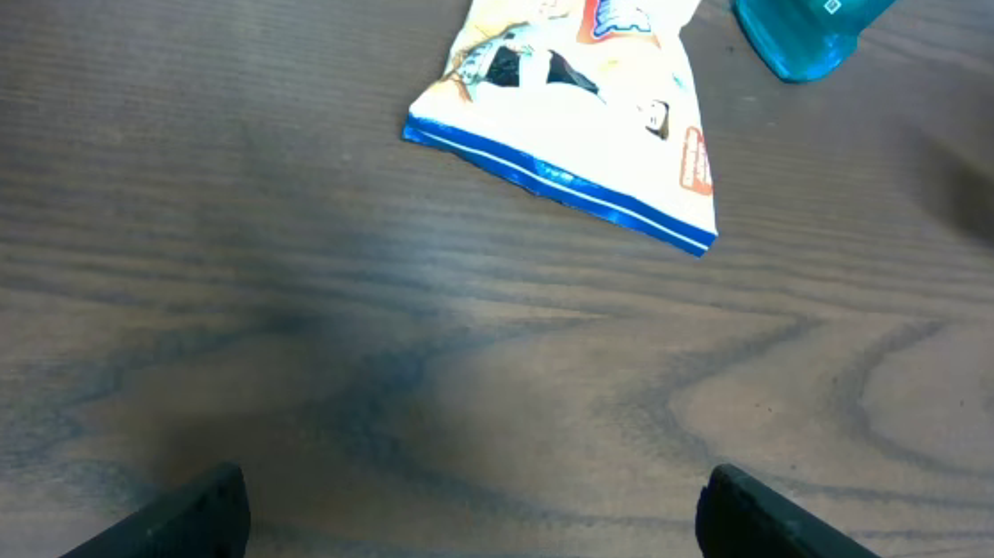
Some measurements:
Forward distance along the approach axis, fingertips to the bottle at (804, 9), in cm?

Roughly 26.7cm.

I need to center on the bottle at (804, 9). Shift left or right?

Right.

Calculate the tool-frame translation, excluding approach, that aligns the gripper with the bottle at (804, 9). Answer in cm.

Right 17.7cm; up 7.3cm.

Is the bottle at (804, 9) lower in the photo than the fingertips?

No.

